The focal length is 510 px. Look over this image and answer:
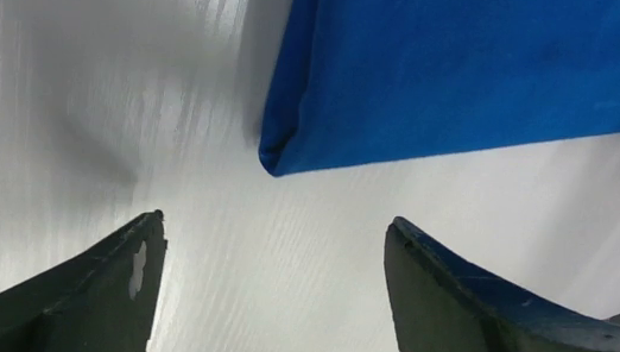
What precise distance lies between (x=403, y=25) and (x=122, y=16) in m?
0.080

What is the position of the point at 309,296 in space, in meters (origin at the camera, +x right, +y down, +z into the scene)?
(-0.001, 0.055, 0.236)

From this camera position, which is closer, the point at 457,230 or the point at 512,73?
the point at 512,73

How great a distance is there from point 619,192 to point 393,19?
0.907ft

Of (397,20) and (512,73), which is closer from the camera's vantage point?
(397,20)

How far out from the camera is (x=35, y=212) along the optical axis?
13.9cm

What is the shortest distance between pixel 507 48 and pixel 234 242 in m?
0.119

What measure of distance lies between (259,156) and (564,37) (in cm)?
12.4

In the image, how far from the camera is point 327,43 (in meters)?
0.142

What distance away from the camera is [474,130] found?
0.202 metres

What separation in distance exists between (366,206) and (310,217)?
0.028m

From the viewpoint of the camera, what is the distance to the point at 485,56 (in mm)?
180

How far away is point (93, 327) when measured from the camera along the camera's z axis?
0.090 metres

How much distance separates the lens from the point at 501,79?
0.192 metres

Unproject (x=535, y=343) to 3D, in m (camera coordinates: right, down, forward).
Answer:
(0.028, 0.021, 0.066)

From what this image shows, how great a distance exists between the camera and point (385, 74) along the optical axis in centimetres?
16.0

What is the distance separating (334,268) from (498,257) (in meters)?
0.132

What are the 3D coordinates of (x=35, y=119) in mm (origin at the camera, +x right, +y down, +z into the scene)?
(-69, -14, 124)

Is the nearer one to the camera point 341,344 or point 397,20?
point 397,20

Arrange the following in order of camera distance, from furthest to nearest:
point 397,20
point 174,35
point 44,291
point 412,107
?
point 412,107, point 397,20, point 174,35, point 44,291

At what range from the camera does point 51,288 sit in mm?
88

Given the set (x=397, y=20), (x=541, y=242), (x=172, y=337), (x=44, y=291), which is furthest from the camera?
(x=541, y=242)

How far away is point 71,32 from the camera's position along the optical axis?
0.116 metres
